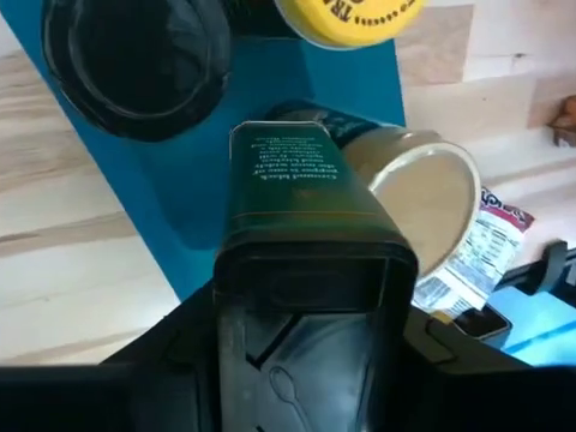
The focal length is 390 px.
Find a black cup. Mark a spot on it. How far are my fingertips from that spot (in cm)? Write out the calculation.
Where the fingertips would meet: at (289, 287), depth: about 11.0 cm
Black cup: at (137, 54), depth: about 9.2 cm
Forward = object depth - fingertip depth = 9.2 - 11.0 = -1.8 cm
Right of the fingertips: about -3.8 cm
Down from the fingertips: about -5.8 cm
Straight-line distance = sqrt(forward^2 + right^2 + down^2) = sqrt((-1.8)^2 + (-3.8)^2 + (-5.8)^2) = 7.2 cm
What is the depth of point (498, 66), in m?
0.266
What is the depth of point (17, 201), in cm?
19.5
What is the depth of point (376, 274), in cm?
6.2
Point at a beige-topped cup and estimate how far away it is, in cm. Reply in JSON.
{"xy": [431, 198], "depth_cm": 13.9}
